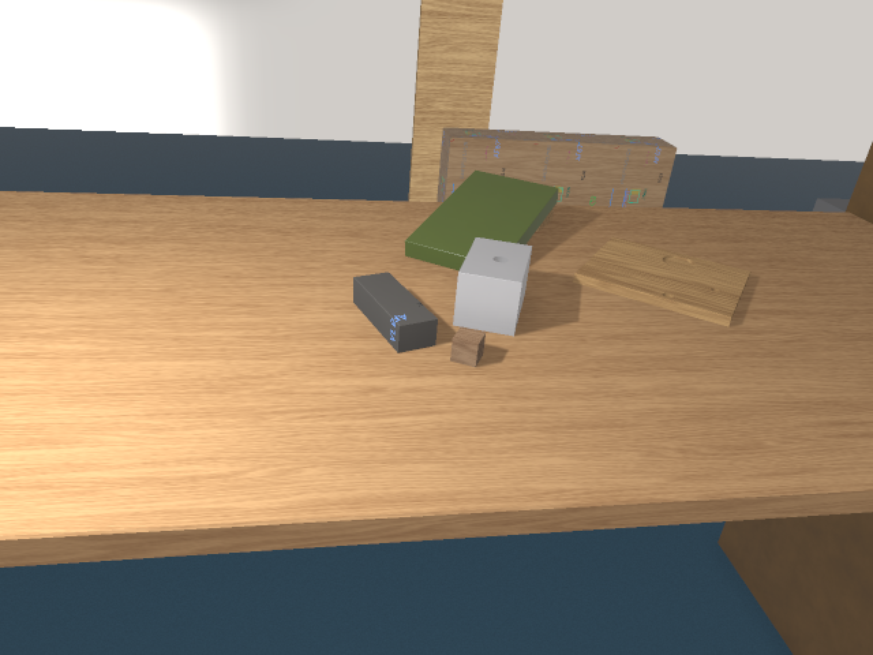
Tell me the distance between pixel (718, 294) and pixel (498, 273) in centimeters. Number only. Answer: 33
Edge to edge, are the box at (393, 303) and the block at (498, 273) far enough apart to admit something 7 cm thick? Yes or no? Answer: No.
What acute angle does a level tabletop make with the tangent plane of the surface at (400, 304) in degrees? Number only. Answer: 0
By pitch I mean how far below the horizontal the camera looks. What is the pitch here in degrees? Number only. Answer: 29
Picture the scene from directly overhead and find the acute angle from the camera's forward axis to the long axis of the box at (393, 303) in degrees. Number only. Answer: 31
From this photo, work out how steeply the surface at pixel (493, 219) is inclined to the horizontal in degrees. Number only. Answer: 12
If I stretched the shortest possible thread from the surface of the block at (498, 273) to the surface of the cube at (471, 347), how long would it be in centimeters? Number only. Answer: 5
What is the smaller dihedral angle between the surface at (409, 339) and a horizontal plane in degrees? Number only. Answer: 90
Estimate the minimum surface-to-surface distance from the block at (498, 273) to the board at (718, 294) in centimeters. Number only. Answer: 9
